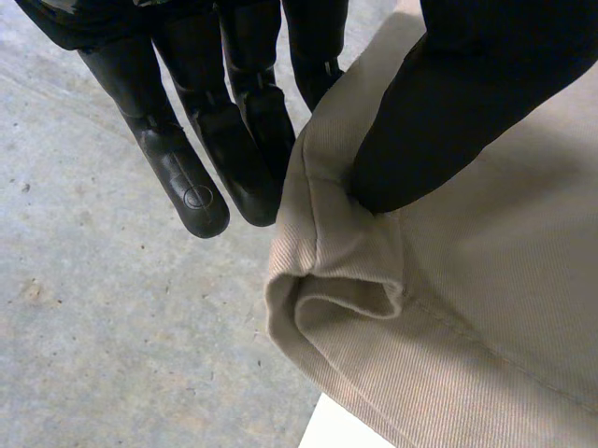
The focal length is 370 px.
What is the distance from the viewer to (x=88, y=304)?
483 mm

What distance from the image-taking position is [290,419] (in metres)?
0.51

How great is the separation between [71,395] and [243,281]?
259mm

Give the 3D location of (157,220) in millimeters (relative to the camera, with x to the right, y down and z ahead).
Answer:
(-201, -9, 515)

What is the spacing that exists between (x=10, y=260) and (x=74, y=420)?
0.727 ft

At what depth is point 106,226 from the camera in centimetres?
50.2

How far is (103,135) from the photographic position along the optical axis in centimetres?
51.9

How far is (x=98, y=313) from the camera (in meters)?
0.48

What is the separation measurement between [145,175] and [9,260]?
0.20 meters

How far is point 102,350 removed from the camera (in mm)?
478

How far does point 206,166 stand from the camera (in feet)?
1.78

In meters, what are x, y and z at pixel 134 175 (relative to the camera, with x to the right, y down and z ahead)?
(-0.236, -0.074, 0.519)

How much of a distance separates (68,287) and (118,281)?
0.06 meters

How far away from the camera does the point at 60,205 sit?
0.49m

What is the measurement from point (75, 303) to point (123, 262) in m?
0.08

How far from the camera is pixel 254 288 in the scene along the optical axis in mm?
527

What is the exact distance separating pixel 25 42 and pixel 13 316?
38.3cm

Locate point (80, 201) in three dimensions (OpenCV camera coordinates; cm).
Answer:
(-30.1, -3.6, 50.0)
